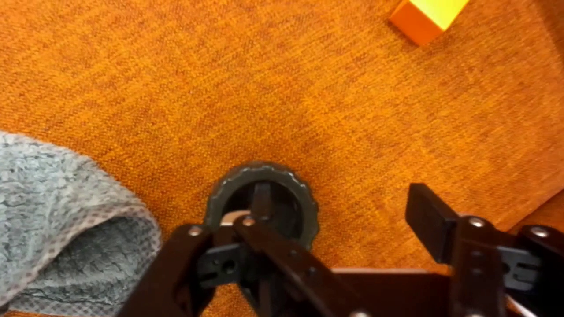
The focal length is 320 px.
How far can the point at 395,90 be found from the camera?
0.19m

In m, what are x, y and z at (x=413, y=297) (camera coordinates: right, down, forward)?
(0.035, 0.037, 0.086)

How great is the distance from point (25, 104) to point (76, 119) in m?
0.03

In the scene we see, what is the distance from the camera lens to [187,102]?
183mm

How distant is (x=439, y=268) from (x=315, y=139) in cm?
11.8

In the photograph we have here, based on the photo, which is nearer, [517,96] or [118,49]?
[118,49]

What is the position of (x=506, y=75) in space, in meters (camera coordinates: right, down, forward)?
(0.139, -0.053, 0.200)

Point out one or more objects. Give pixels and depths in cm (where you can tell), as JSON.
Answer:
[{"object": "black ring", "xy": [309, 208]}, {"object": "orange cube", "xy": [418, 22], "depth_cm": 17.8}, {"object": "grey cloth", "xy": [75, 198], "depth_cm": 15.0}]

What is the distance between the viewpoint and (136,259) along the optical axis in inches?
6.77

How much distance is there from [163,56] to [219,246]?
0.12 m

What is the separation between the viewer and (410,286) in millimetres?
90

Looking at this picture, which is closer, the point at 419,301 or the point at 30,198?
the point at 419,301

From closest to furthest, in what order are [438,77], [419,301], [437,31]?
1. [419,301]
2. [437,31]
3. [438,77]

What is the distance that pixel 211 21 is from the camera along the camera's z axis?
0.18 m

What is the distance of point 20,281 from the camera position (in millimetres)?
129

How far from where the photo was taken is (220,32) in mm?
181

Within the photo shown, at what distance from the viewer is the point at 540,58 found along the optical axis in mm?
202

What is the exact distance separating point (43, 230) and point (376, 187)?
17.3 cm
